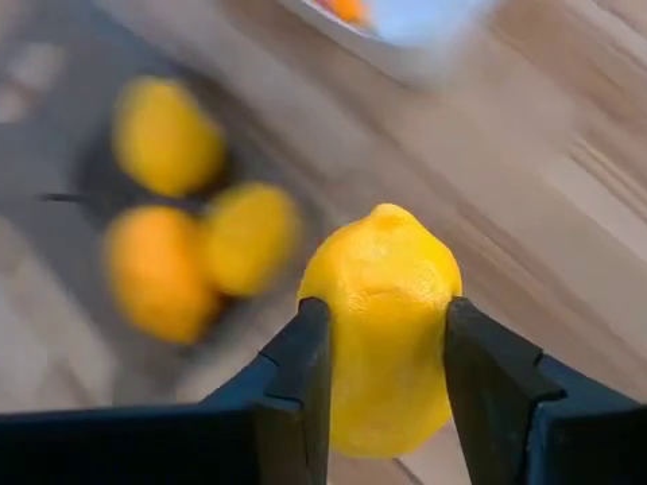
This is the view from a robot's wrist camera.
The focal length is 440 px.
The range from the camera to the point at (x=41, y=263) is 332 millimeters.
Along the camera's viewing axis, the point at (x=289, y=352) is 74 millimeters out.
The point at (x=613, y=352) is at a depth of 219 millimeters.
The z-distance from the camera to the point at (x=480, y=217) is 239 millimeters.
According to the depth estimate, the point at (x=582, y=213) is 222 millimeters from the camera.
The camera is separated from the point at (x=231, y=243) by 230 millimeters.
